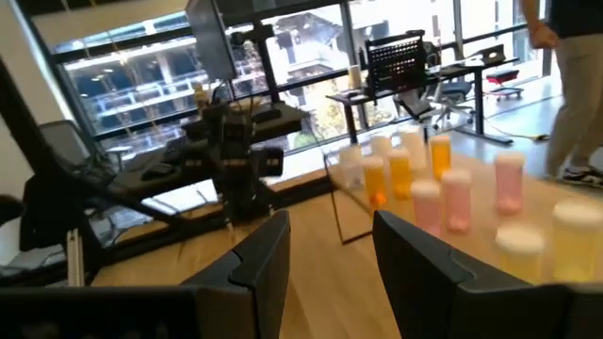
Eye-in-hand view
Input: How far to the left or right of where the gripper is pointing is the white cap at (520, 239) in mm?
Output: 129 mm to the right.
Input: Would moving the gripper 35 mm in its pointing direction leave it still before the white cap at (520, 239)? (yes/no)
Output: Yes.
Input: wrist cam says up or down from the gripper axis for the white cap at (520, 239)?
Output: Down.
